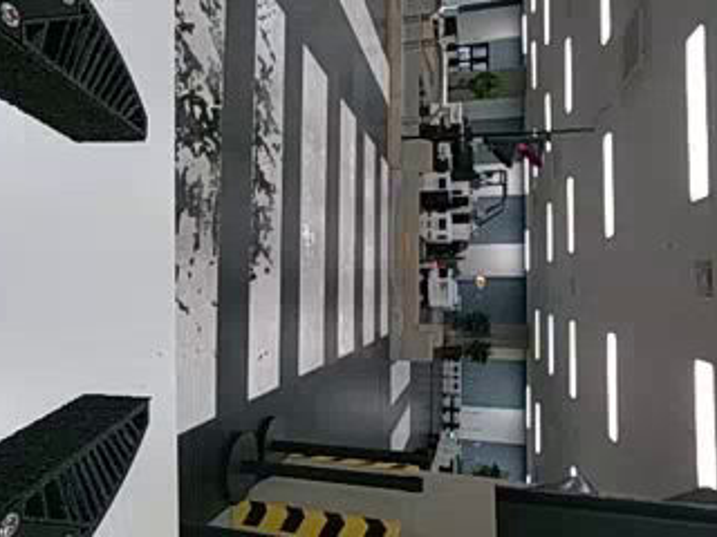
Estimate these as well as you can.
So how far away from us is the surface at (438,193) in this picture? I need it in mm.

About 8972 mm.

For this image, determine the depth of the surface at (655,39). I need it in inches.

About 179.3 in.

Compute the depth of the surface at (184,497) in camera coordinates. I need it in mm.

About 1914 mm.

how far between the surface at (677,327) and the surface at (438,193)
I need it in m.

About 5.346 m.

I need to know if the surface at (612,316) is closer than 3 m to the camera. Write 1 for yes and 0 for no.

0

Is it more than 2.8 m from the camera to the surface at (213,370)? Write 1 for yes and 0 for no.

0

